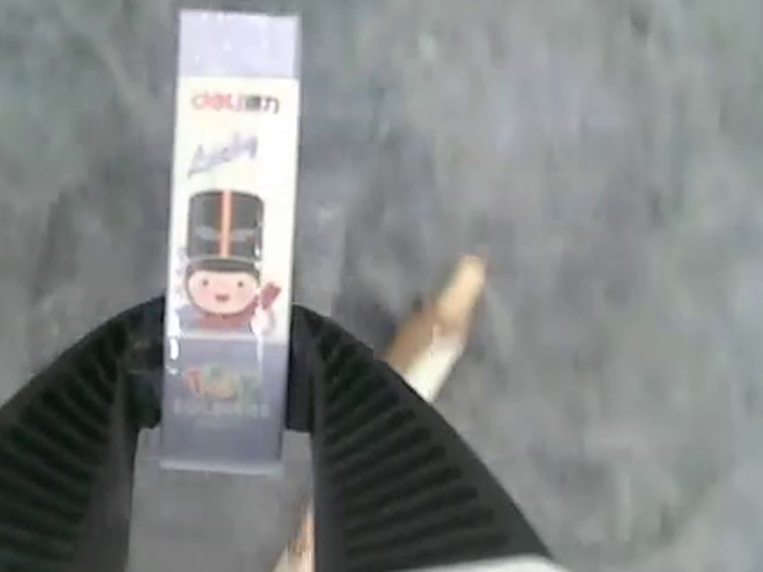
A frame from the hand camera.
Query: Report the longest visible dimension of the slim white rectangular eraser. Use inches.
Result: 3
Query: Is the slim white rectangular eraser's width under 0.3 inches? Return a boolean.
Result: False
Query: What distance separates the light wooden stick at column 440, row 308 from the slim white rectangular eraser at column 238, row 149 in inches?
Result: 3
